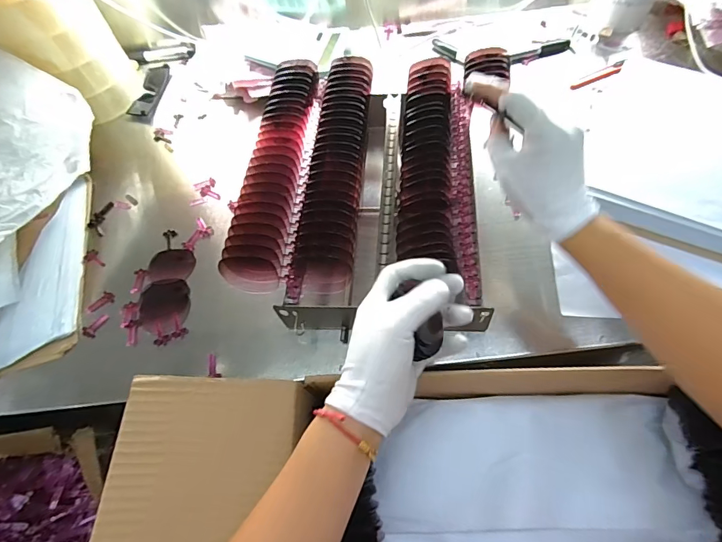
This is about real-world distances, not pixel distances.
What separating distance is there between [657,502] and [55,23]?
33.52 inches

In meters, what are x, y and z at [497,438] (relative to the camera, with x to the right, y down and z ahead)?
(0.127, 0.152, 0.388)

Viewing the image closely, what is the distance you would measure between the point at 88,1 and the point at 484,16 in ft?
1.926

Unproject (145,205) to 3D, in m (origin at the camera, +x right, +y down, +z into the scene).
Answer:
(-0.336, -0.106, 0.681)

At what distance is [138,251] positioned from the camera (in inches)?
25.87

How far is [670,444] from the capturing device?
39.0cm

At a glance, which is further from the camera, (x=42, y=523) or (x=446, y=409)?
(x=42, y=523)

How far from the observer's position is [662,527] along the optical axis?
1.173 feet

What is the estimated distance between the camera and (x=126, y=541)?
1.047ft

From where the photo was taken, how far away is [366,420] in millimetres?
297

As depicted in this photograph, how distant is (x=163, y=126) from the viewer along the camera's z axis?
65.2 cm

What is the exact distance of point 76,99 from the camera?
0.562m

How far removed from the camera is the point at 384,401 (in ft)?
0.987

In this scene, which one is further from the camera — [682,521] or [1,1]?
[1,1]

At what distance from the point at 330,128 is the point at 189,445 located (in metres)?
0.329

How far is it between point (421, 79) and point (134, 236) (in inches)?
18.64

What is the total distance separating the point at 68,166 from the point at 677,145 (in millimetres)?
757

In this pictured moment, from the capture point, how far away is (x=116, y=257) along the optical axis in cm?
62.8

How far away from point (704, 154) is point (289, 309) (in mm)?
518

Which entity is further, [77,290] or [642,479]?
[77,290]

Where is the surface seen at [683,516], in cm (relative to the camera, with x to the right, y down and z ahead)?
(28.1, 21.2, 35.9)

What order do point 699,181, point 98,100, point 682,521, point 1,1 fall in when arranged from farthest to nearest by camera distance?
point 98,100 → point 1,1 → point 699,181 → point 682,521

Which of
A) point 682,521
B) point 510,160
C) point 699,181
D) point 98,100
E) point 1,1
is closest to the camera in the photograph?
point 510,160
